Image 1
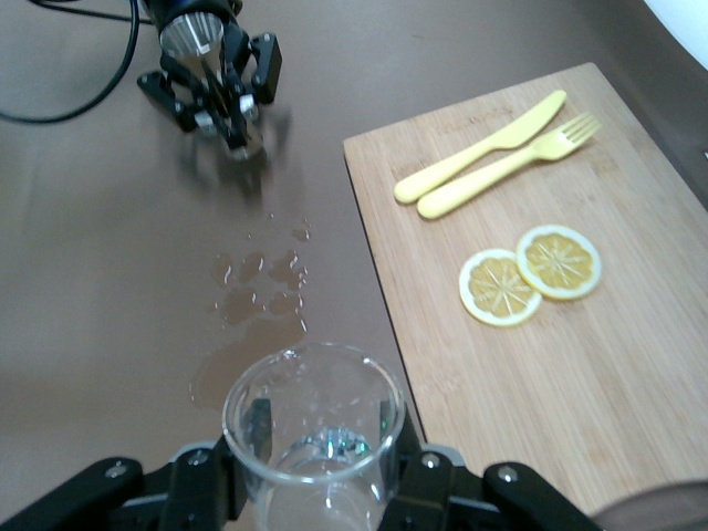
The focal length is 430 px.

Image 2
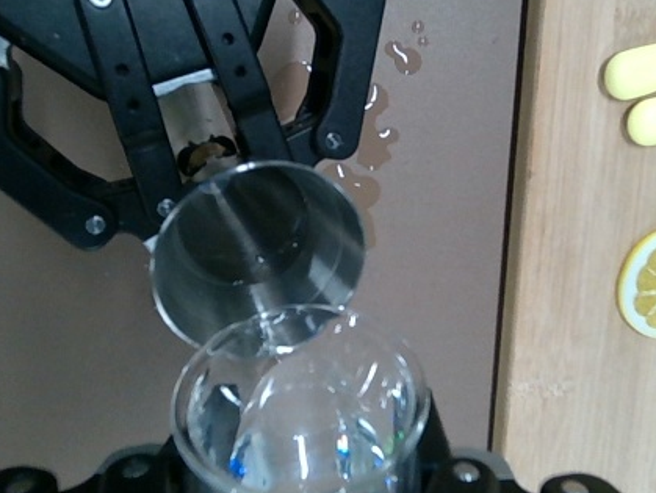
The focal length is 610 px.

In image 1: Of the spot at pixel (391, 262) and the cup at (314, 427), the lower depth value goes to the cup at (314, 427).
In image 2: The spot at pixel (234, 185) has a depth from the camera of 6 in.
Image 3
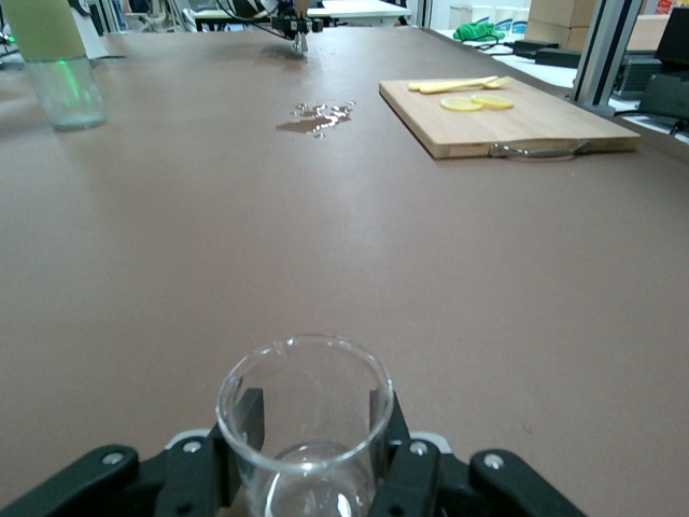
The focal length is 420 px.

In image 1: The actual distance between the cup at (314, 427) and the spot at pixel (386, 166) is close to 10 in.
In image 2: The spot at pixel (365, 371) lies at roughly 6 in from the camera.
